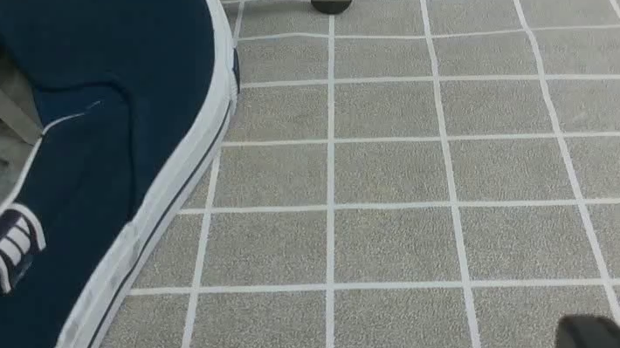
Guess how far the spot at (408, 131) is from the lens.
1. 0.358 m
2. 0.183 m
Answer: 1
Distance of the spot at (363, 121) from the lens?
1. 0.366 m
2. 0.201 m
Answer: 1
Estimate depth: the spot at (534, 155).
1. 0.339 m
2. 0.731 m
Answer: 1
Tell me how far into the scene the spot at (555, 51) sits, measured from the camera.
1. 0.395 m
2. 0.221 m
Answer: 1
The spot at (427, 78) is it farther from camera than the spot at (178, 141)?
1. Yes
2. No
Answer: 1
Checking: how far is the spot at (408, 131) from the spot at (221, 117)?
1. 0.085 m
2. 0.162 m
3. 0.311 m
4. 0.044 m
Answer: 1
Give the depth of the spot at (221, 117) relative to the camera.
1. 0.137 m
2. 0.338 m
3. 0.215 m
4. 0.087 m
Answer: 2
